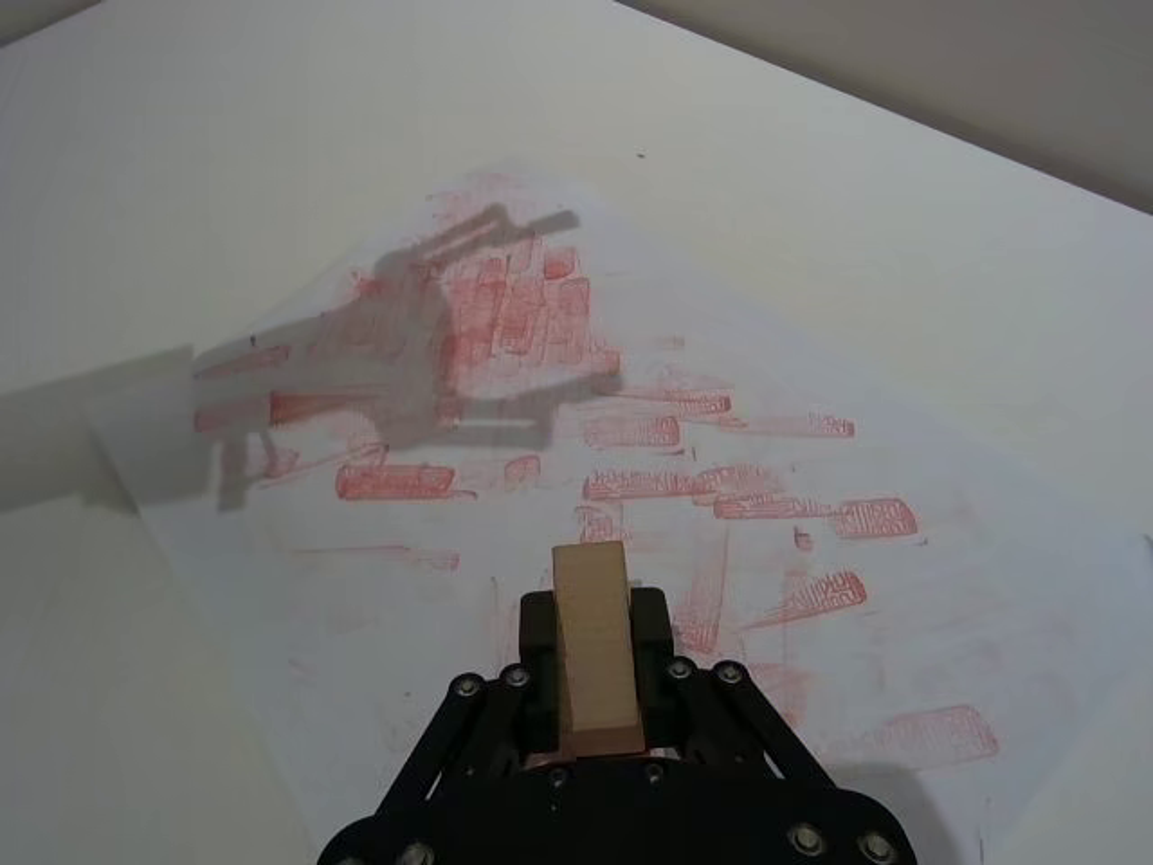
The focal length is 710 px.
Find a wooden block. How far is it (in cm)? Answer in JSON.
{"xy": [590, 581], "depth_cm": 16.1}
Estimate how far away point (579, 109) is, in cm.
29.1
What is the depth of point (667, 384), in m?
0.219
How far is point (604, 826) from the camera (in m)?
0.099
